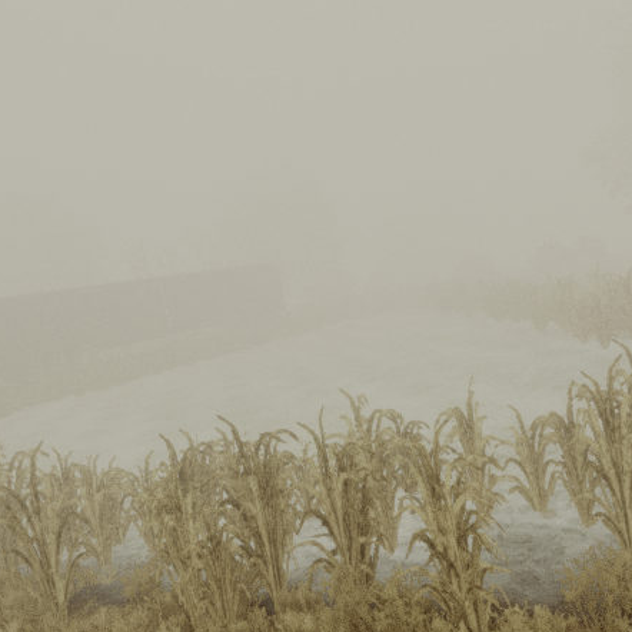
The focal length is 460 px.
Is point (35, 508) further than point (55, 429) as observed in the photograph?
No

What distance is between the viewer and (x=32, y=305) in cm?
2539

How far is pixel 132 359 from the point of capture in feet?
89.2

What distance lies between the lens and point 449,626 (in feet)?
11.7

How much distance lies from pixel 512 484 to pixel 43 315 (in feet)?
85.7

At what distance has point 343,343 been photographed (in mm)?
25757

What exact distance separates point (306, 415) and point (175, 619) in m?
8.86

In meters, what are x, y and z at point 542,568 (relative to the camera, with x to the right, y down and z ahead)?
(2.36, 2.63, 4.63)

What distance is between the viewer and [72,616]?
17.8ft

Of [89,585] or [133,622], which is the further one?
[89,585]

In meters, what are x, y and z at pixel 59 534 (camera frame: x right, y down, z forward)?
(-2.94, 2.52, 5.41)

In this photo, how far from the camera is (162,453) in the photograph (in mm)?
12482

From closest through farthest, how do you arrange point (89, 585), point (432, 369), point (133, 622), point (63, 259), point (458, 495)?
point (458, 495)
point (133, 622)
point (89, 585)
point (432, 369)
point (63, 259)

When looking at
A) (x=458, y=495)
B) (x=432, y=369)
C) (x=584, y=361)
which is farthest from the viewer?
(x=432, y=369)

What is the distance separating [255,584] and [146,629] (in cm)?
133

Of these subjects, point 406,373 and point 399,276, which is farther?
point 399,276

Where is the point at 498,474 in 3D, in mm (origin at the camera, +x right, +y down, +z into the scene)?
(2896, 2506, 7090)
